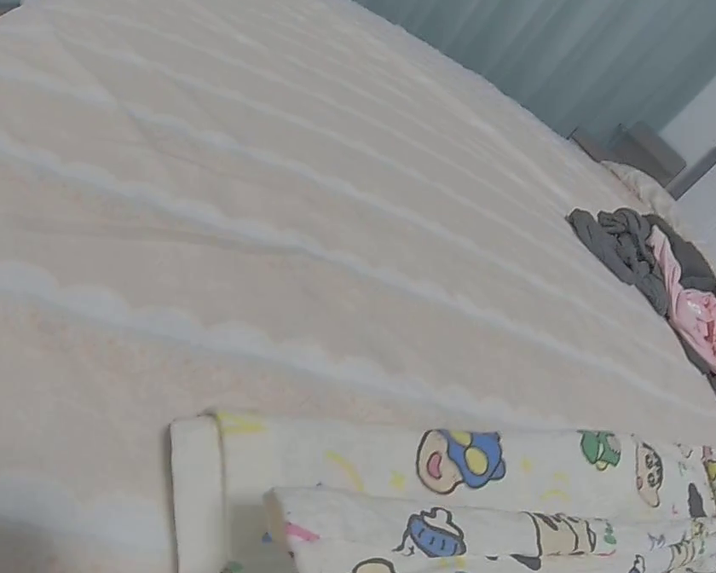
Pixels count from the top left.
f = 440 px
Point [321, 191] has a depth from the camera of 28.7cm.
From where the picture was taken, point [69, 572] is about 8.5cm away.
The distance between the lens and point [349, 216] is 28.3cm.
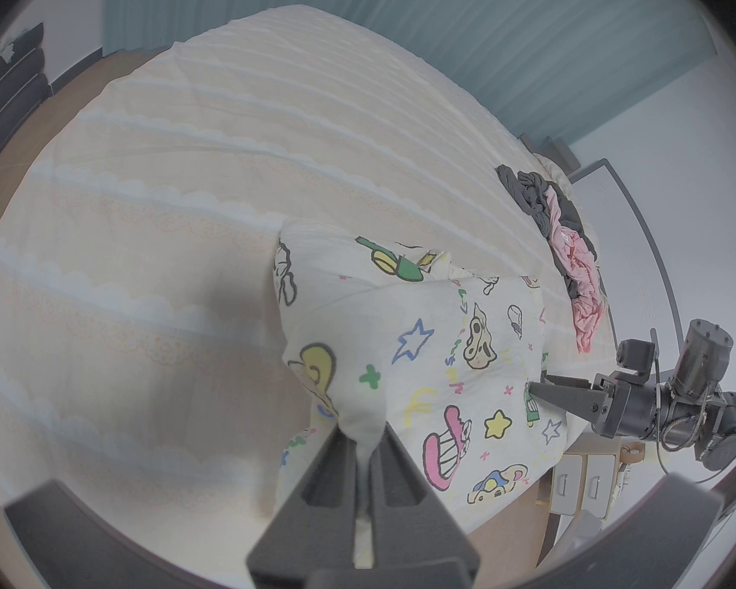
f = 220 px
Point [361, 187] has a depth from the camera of 19.9cm.
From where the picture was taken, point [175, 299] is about 10.0cm away.
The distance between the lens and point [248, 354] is 11.1cm.
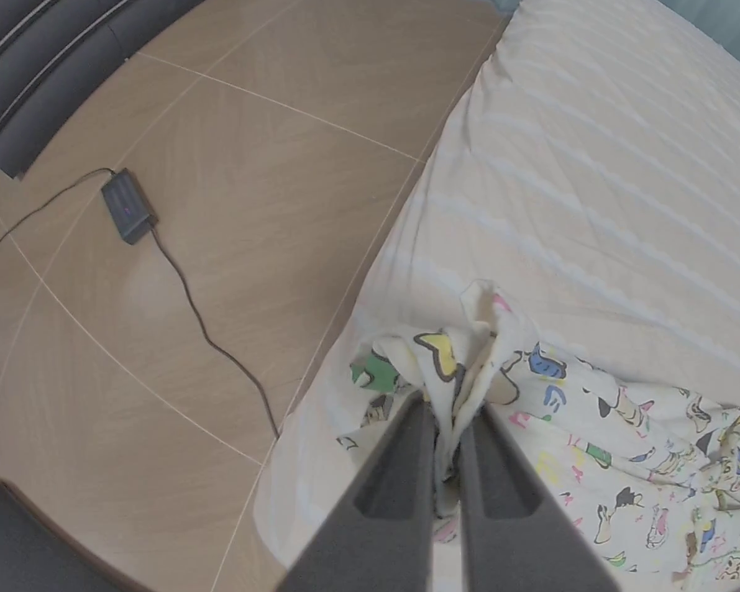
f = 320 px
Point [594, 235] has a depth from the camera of 29.0cm.
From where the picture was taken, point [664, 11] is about 44.9cm away.
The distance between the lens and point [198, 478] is 63.6cm.
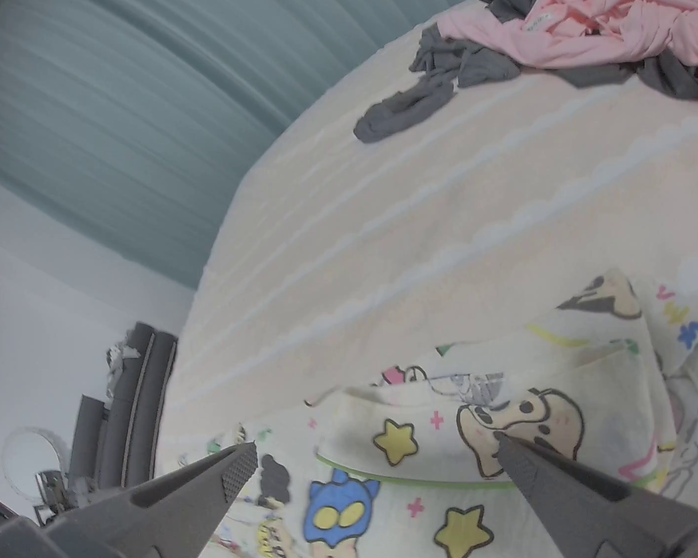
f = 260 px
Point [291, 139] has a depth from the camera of 78.8cm.
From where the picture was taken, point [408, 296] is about 16.3cm away.
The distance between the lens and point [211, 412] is 29.3cm.
